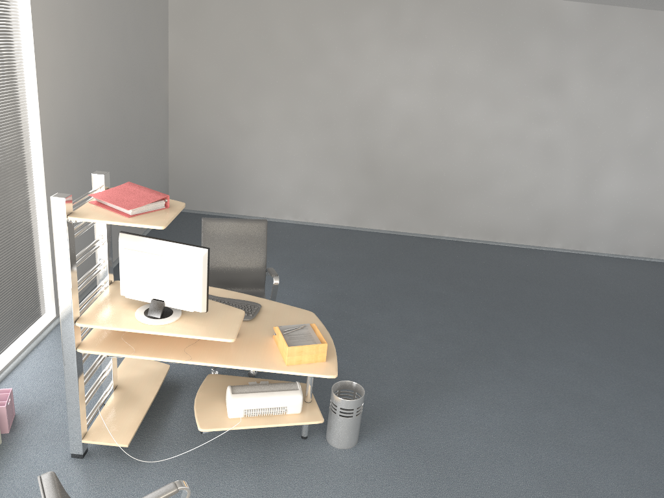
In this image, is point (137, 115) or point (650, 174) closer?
point (137, 115)

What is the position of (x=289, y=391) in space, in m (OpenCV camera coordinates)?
(-0.25, 0.84, 3.39)

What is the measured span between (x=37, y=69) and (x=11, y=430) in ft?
7.86

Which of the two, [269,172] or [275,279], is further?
[269,172]

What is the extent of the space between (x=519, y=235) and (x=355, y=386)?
4.65 m

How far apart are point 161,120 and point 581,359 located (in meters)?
5.24

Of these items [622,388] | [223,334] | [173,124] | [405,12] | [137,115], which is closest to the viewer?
[223,334]

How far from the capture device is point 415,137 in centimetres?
713

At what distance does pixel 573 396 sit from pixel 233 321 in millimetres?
2801

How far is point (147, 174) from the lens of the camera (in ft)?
21.5

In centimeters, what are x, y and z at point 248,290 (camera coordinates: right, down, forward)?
(-64, 32, 440)

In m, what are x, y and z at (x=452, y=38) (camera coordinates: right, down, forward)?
(1.41, -2.46, 6.71)

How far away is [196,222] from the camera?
7.23 m

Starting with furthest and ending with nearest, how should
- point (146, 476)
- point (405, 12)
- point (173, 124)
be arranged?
point (173, 124), point (405, 12), point (146, 476)

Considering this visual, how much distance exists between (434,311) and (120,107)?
3.62 metres

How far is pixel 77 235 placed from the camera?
9.81 ft

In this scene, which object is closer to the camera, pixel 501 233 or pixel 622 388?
pixel 622 388

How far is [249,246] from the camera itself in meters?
4.31

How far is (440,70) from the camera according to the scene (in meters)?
6.84

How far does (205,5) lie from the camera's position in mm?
6663

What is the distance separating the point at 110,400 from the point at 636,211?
6.67 metres

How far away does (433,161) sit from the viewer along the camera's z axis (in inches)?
285

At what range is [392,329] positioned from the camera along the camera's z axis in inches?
202
